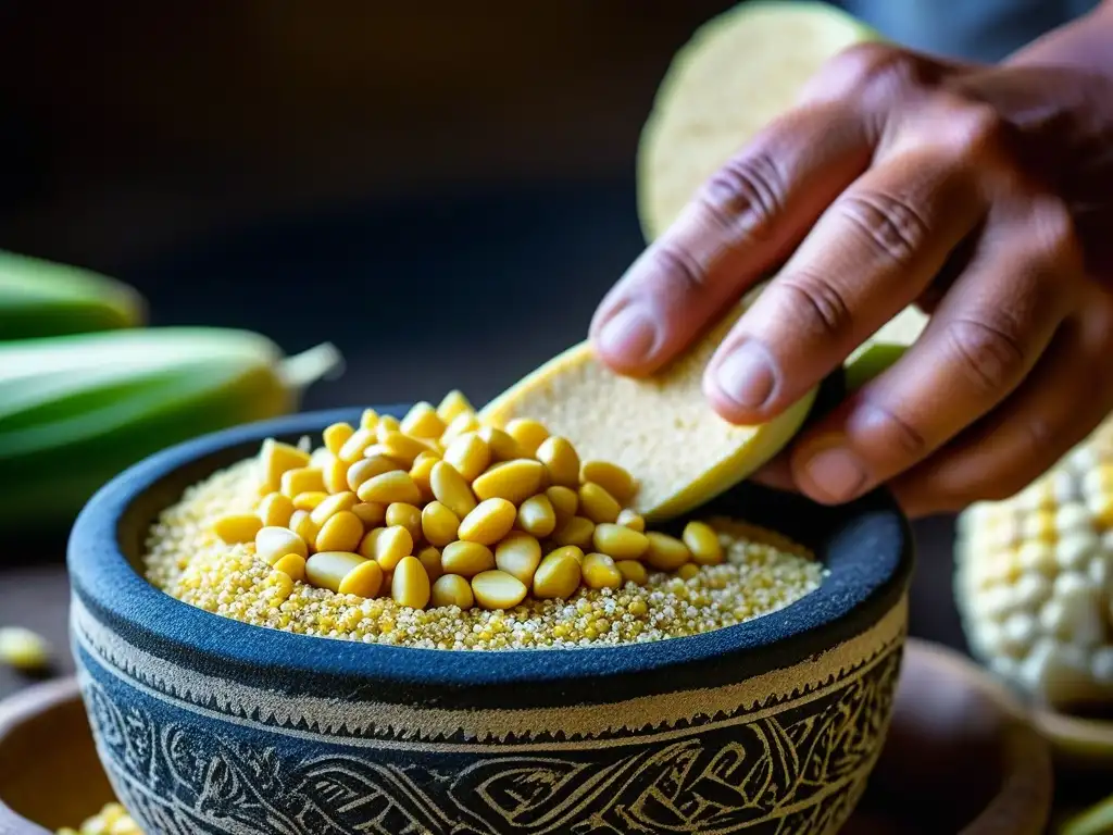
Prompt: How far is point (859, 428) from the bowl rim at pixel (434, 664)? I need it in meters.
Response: 0.149 m.

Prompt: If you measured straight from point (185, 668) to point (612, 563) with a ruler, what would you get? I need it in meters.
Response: 0.099 m.

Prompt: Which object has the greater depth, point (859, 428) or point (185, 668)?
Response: Point (859, 428).

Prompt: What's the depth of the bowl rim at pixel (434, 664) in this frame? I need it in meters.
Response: 0.384 m.

